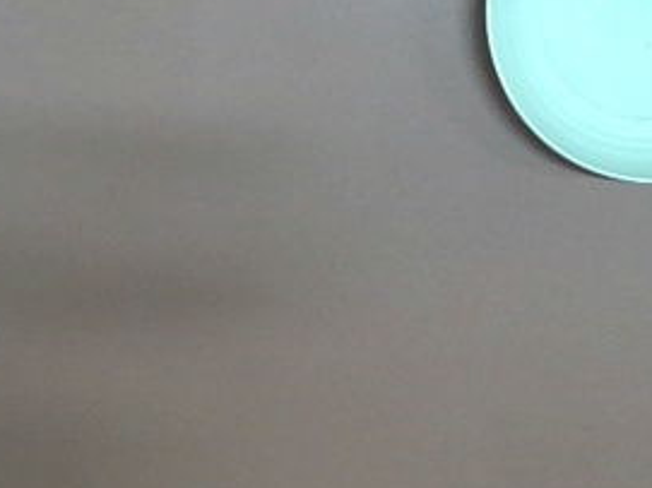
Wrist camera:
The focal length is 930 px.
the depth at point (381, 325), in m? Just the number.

0.653

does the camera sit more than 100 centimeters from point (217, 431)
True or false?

false

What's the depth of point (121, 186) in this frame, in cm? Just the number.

63.0

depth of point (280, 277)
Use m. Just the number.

0.645

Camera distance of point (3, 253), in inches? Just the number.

25.3

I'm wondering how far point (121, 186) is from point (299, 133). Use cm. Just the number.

12.7

